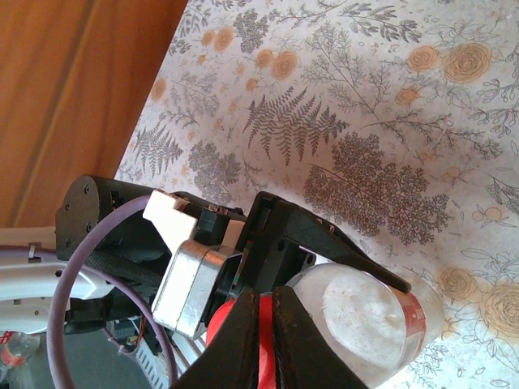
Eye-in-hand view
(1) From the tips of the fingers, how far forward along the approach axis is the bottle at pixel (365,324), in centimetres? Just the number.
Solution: 5.5
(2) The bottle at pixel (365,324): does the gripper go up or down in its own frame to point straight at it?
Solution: down
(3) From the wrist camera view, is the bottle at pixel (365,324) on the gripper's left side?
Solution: no
